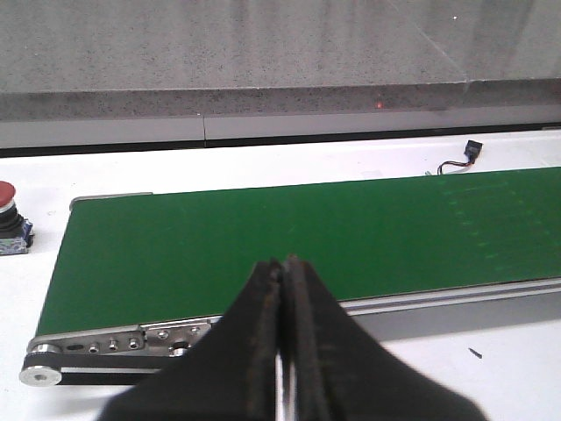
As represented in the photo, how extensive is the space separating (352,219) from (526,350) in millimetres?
199

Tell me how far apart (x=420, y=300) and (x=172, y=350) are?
208mm

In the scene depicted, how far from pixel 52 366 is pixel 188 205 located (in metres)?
0.179

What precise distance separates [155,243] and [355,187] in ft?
0.694

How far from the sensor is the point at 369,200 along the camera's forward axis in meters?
0.444

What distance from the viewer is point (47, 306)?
0.335 meters

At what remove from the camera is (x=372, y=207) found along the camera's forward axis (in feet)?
1.433

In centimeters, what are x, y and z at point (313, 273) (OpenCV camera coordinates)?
(0.8, 2.0, 10.6)

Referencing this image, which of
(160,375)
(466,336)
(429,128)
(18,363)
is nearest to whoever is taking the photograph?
(160,375)

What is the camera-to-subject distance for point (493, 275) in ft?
1.237

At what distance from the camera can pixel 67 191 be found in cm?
53.6

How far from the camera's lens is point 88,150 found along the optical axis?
60.1cm

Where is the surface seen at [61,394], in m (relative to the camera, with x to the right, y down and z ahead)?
(-0.179, 0.166, 0.354)

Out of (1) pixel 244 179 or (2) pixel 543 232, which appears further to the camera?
(1) pixel 244 179

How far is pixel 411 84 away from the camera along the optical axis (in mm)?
598

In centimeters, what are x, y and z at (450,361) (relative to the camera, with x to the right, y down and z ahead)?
(15.3, 15.4, 39.1)

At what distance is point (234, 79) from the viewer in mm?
580

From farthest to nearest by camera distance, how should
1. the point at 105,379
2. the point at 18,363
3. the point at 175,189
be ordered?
1. the point at 175,189
2. the point at 18,363
3. the point at 105,379

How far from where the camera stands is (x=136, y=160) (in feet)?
1.935

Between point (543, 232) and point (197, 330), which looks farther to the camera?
point (543, 232)

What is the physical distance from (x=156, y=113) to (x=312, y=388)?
549mm

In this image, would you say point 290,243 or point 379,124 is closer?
point 290,243

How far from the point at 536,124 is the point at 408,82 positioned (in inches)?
10.40
